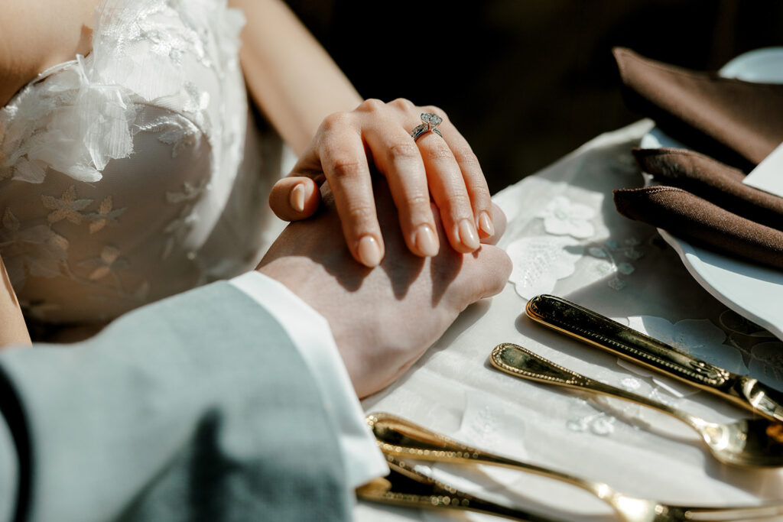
Operator: Work out how long the gold cutlery handle at pixel x=622, y=340 is. Round it.
Robot: 10 centimetres
Operator: Give the depth of the white shirt cuff at pixel x=323, y=372 relative to the camera. Round it.
Robot: 30 centimetres
Operator: Figure out the length of the white shirt cuff at pixel x=323, y=372. Round it.
Robot: 10 centimetres
